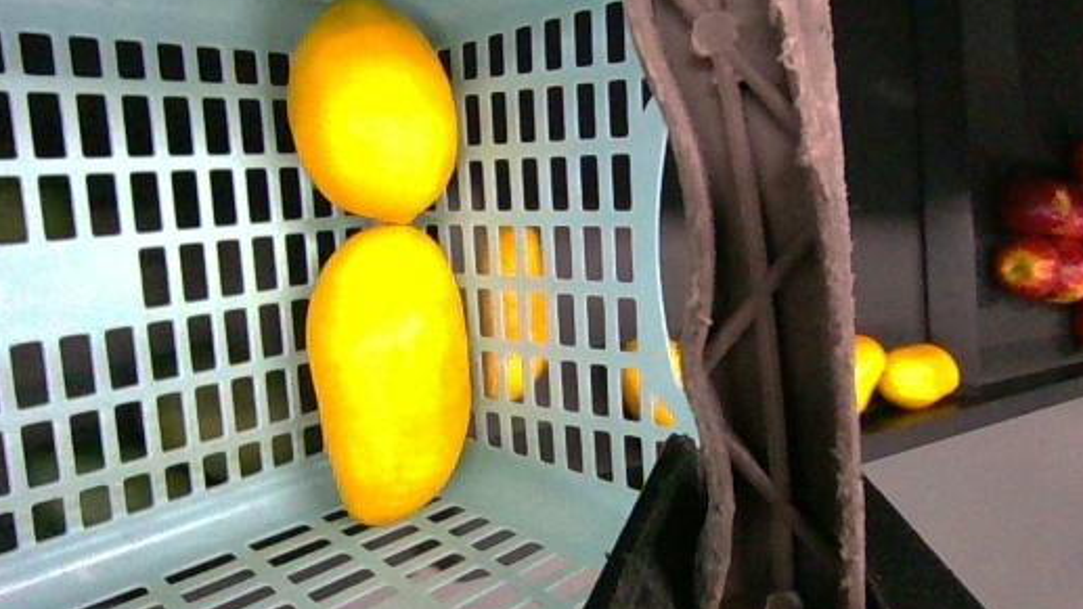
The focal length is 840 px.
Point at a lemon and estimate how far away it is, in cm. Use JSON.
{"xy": [369, 107], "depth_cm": 28.4}
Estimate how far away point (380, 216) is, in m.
0.311
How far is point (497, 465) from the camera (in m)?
0.336
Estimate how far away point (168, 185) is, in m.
0.294
